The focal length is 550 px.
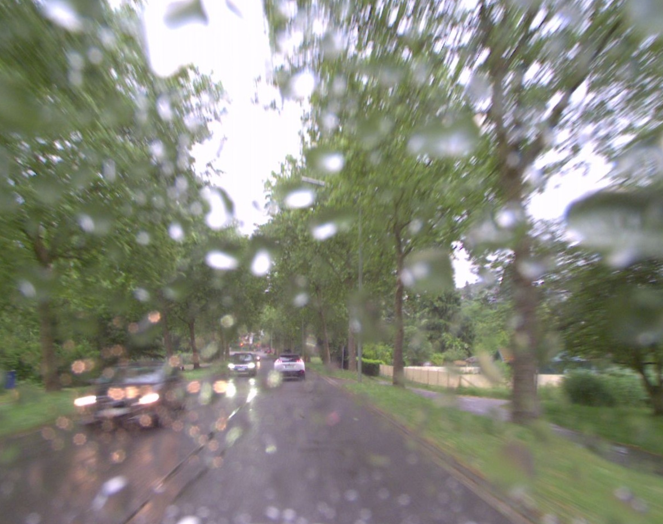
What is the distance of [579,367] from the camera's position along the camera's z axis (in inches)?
1157

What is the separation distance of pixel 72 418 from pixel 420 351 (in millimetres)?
61711

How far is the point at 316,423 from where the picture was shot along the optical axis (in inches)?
457

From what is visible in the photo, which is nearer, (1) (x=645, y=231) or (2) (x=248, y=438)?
(2) (x=248, y=438)

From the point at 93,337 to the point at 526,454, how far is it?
186ft

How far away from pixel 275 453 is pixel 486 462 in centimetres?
311

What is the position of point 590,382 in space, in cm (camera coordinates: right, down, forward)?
(1283, 605, 2760)

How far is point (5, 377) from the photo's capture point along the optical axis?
31.4 m

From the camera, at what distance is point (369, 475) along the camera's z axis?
6.63m

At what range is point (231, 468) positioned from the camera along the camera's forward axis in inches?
272

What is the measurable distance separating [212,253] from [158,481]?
33156mm

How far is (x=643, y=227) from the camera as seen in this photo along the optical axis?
17.7m

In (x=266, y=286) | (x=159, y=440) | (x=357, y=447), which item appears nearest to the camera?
(x=357, y=447)

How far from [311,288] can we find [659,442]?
142 ft

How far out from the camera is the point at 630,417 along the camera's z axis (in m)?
21.0

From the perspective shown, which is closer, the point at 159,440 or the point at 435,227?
the point at 159,440

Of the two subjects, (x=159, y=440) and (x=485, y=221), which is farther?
(x=485, y=221)

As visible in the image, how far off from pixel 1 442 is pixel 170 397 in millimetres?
3549

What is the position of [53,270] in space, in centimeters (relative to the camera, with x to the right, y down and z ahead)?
(-1288, 40, 2459)

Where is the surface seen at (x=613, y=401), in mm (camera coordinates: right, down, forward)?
(13605, 6766, 26797)

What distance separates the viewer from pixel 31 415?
11780 millimetres

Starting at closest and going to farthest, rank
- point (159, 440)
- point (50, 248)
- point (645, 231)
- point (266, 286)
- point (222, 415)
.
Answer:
point (159, 440) → point (222, 415) → point (645, 231) → point (50, 248) → point (266, 286)

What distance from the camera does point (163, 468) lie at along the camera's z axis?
685cm
